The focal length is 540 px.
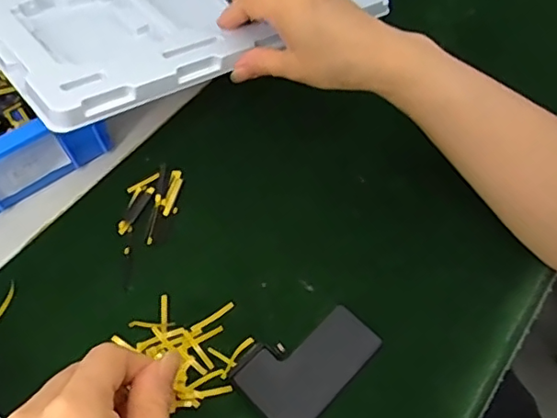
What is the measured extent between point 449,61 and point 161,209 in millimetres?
226

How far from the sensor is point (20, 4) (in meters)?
0.409

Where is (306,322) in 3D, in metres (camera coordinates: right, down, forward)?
(0.018, 0.072, 0.345)

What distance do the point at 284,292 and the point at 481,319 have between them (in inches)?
5.00

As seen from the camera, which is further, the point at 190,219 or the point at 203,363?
the point at 190,219

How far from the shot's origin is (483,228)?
0.369 meters

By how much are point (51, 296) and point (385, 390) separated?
0.220m

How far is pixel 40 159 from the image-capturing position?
1.279 feet

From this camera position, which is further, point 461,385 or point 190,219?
point 190,219

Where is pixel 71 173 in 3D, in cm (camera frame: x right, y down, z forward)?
(-15.3, -2.7, 41.2)

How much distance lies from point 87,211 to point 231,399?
0.172 m

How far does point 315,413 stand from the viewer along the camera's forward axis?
0.311 metres

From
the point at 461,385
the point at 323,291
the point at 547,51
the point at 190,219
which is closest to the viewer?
the point at 461,385

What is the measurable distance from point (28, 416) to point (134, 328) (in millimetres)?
118

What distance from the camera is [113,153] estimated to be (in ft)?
1.389

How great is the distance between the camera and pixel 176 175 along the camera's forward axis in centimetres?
40.9

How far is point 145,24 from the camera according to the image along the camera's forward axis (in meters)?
0.420

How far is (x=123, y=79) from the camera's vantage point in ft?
1.199

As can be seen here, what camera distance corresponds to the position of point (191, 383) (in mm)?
329

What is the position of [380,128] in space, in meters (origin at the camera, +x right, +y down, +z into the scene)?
(0.080, -0.063, 0.420)

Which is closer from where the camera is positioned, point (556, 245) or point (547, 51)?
point (556, 245)

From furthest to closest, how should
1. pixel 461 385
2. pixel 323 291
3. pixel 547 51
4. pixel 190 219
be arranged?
pixel 547 51 > pixel 190 219 > pixel 323 291 > pixel 461 385

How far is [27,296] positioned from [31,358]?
0.045 metres
